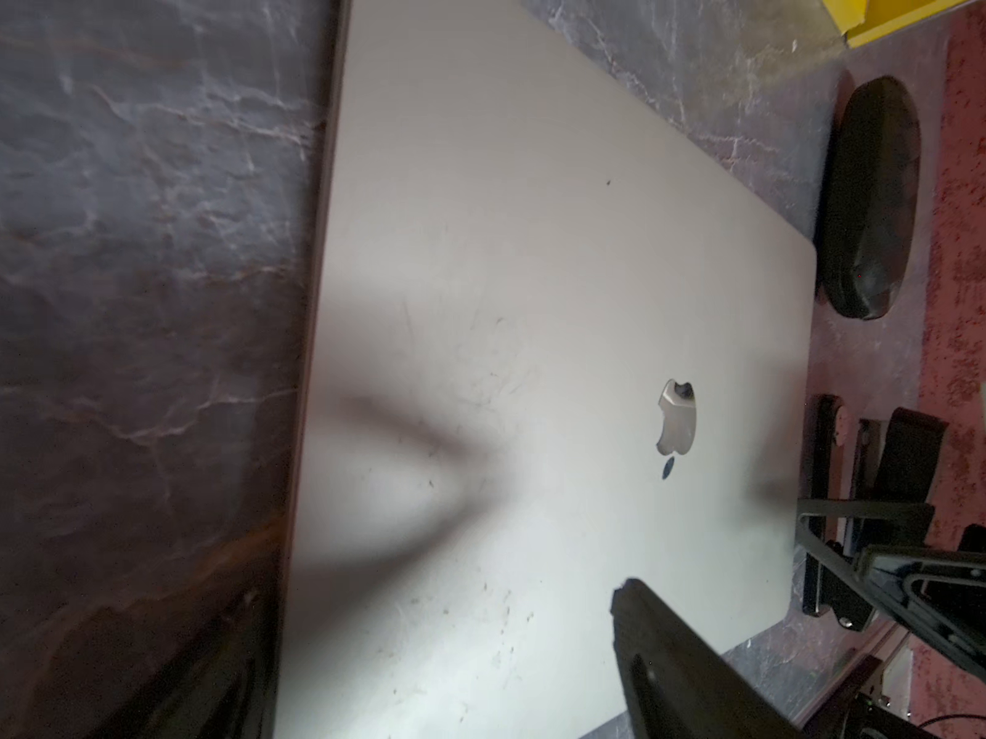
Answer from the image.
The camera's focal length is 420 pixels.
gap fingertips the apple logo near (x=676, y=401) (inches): 4.9
